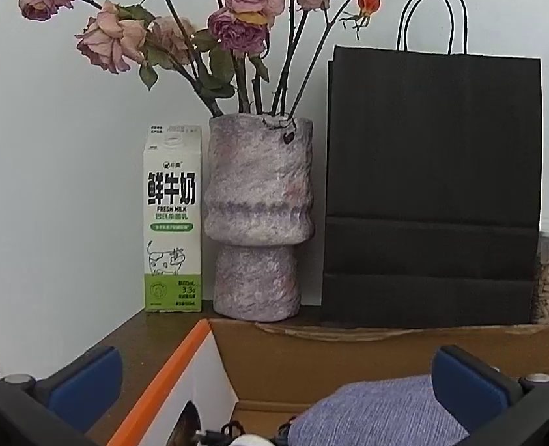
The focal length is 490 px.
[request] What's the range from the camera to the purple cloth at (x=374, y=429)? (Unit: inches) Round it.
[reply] 8 in
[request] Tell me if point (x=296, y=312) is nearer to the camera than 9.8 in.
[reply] no
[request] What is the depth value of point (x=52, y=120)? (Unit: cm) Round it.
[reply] 69 cm
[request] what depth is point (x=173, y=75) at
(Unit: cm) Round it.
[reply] 66 cm
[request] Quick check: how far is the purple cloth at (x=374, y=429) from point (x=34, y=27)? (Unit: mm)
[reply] 773 mm
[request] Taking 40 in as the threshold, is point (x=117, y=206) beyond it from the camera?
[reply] no
